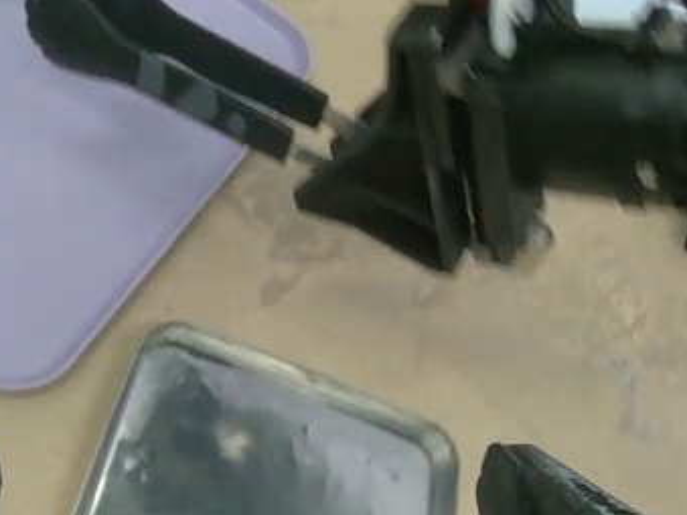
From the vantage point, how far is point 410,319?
1.693ft

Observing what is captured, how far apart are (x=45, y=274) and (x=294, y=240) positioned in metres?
0.144

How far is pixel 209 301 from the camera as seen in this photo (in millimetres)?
465

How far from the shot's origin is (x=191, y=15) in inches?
21.46

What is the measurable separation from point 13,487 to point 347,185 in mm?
203

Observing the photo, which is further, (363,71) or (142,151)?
(363,71)

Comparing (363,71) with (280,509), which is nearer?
(280,509)

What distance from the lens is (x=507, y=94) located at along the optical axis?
10.85 inches

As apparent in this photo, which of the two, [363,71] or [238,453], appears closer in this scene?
[238,453]

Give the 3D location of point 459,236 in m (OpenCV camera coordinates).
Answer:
(0.041, -0.007, 0.319)

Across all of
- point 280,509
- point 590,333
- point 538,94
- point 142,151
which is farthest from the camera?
point 590,333

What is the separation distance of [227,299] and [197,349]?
37 millimetres

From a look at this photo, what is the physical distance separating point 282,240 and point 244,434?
12.1 centimetres

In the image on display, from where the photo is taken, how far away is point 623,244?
2.046ft

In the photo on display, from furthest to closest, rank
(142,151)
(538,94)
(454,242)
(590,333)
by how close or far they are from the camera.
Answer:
(590,333) > (142,151) > (454,242) > (538,94)

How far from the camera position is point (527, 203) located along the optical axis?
1.011 ft

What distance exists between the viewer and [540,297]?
1.861 feet

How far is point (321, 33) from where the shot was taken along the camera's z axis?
0.590 metres

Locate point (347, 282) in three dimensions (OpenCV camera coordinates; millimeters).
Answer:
(2, 15, 509)

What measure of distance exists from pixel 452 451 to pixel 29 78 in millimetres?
311

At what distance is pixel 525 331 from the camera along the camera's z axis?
1.800ft

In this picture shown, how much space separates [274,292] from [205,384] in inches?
2.82

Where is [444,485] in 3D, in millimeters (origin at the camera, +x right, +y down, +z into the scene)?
(55, 125, 471)
